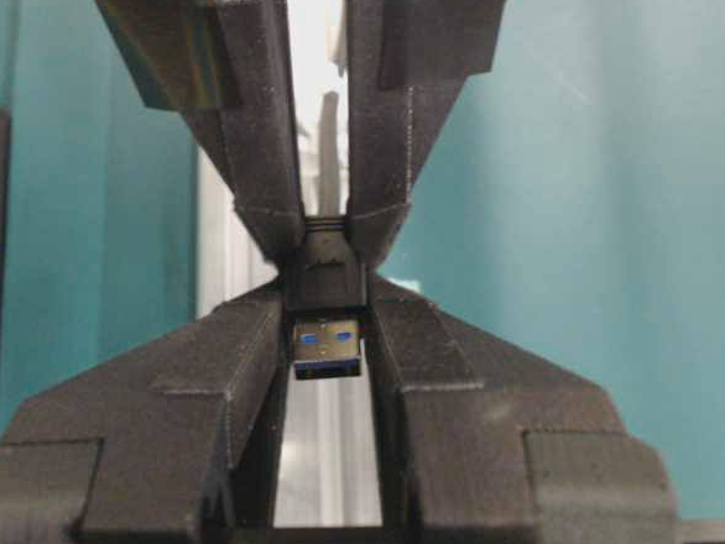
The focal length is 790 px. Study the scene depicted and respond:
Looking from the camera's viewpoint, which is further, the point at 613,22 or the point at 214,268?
the point at 613,22

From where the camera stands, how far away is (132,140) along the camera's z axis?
311mm

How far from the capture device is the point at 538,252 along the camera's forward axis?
289 mm

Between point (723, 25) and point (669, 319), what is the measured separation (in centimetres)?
12.3

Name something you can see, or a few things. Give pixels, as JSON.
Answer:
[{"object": "USB cable", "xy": [329, 339]}]

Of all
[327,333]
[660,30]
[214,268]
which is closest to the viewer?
[327,333]

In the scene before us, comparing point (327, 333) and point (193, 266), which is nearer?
point (327, 333)

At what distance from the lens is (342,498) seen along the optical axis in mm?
250

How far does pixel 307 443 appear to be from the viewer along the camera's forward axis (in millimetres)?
256

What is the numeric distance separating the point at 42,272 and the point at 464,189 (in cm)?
16.4

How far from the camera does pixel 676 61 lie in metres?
0.31

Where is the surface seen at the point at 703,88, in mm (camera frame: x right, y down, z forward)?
(131, -71, 302)

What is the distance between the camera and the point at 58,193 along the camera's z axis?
30.7 cm

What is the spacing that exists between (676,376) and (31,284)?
0.24 m

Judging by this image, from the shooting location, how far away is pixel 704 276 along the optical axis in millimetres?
283

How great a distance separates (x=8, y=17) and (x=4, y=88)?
3.4 cm

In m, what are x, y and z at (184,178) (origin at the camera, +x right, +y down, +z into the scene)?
(-0.069, -0.036, 0.305)

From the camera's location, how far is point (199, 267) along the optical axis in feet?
0.92
